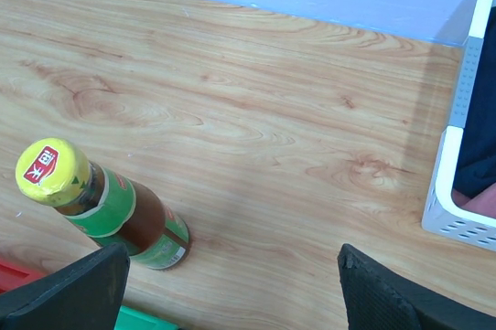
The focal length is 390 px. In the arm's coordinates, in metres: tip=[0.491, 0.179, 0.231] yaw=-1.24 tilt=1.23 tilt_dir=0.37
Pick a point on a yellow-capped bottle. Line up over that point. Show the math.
Yellow-capped bottle: pixel (106, 204)
Going straight down, the gripper lands at: (263, 307)
Gap right in the image: about -0.077 m
Gap up in the image: about 0.041 m
Image right, in the arm's axes = (cos(yaw), sin(yaw)) = (cos(-1.24), sin(-1.24)) = (0.325, -0.946)
Image up, in the arm's axes = (-sin(yaw), cos(yaw)) = (0.946, 0.325)
Move = gap right * image right + gap up * image up = -0.077 * (0.325, -0.946) + 0.041 * (0.946, 0.325) = (0.014, 0.086) m
Goal = tip + move = (0.491, 0.179) + (0.014, 0.086) = (0.505, 0.265) m
Distance to move = sqrt(0.014^2 + 0.086^2) = 0.087 m
Lined up before the move (within 0.02 m)? 0.087 >= 0.02, so no
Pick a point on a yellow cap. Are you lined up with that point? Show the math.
Yellow cap: pixel (52, 165)
Going straight down, the gripper lands at: (263, 307)
Gap right in the image: about -0.087 m
Gap up in the image: about 0.047 m
Image right, in the arm's axes = (cos(yaw), sin(yaw)) = (cos(-1.24), sin(-1.24)) = (0.325, -0.946)
Image up, in the arm's axes = (-sin(yaw), cos(yaw)) = (0.946, 0.325)
Move = gap right * image right + gap up * image up = -0.087 * (0.325, -0.946) + 0.047 * (0.946, 0.325) = (0.016, 0.098) m
Goal = tip + move = (0.491, 0.179) + (0.016, 0.098) = (0.507, 0.277) m
Distance to move = sqrt(0.016^2 + 0.098^2) = 0.099 m
Lined up (within 0.02 m)? 0.099 >= 0.02, so no
